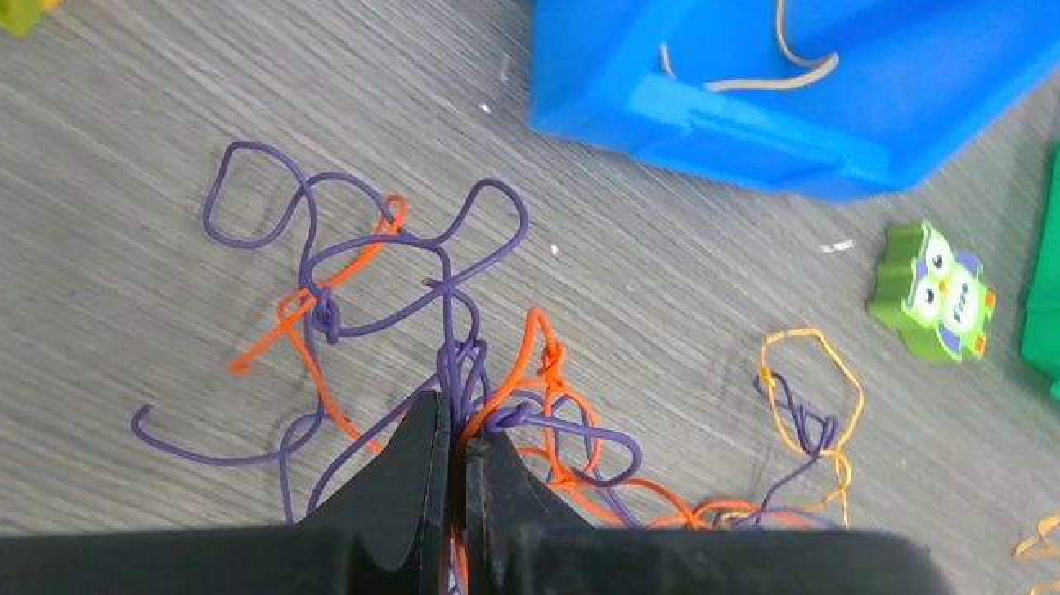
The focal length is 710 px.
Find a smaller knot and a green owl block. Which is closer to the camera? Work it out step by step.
Smaller knot: at (327, 309), depth ≈ 21.9 cm
Green owl block: at (934, 301), depth ≈ 33.3 cm
Depths: 21.9 < 33.3
Answer: smaller knot
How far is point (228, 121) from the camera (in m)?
0.209
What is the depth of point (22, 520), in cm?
18.2
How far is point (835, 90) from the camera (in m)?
0.286
